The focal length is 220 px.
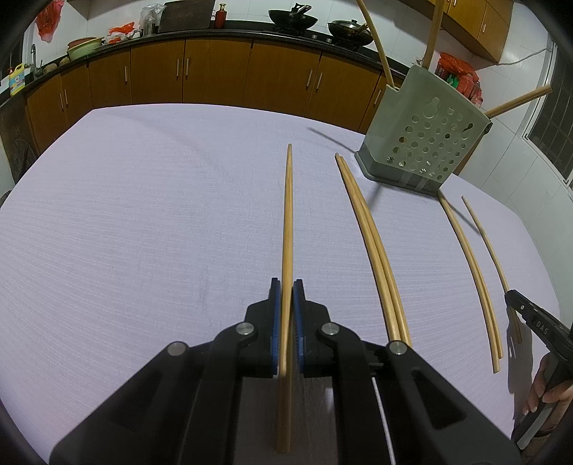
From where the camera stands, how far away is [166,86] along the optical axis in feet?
3.163

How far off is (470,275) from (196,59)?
143.5 cm

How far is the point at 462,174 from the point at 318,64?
166.0cm

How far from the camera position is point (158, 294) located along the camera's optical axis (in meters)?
0.114

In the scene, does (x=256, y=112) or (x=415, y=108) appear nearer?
(x=415, y=108)

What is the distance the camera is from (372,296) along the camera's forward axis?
145mm

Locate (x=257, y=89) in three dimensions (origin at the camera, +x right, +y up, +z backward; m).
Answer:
(-0.166, 0.845, -1.079)

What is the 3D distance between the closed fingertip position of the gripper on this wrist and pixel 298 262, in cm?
2.7

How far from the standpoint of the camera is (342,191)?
21.3cm

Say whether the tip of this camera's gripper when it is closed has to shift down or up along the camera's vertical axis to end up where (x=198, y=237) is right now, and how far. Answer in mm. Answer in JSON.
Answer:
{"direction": "up", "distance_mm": 32}

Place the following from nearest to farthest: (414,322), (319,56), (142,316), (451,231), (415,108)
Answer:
(142,316)
(414,322)
(415,108)
(451,231)
(319,56)

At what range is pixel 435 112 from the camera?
6.38 inches

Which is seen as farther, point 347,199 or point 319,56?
point 319,56

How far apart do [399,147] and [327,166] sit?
0.086 m

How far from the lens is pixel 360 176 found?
0.241 metres

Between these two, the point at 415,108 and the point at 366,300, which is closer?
the point at 366,300

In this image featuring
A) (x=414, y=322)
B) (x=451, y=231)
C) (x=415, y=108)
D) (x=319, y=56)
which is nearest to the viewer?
(x=414, y=322)

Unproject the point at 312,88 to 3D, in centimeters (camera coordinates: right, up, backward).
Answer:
(15.4, 85.8, -109.0)

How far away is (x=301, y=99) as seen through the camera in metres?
1.149

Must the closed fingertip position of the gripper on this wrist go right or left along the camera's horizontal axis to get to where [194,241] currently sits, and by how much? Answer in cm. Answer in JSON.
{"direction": "left", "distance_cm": 6.4}

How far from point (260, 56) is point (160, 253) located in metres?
1.263

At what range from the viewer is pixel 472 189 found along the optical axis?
36.1 cm

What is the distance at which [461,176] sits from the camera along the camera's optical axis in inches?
61.55

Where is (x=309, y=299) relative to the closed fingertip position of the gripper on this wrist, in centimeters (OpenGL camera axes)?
(1.5, -0.7, -0.5)

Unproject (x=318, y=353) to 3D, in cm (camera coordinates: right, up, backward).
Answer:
(1.1, -4.1, -6.6)

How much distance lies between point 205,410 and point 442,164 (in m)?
0.316

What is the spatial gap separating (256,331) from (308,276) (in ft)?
0.253
